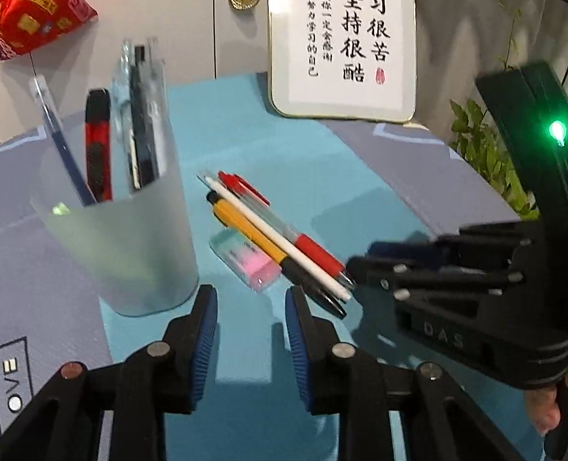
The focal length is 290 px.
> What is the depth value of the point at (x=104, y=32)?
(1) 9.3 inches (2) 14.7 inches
2
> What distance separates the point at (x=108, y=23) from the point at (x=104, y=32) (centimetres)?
1.9 centimetres
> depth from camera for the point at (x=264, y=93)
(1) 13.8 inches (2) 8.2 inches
1
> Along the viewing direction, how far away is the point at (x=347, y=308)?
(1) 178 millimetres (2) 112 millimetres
1
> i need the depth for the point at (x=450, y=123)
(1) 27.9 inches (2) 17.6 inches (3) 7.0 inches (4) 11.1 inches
1
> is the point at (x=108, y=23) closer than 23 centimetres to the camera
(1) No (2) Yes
1
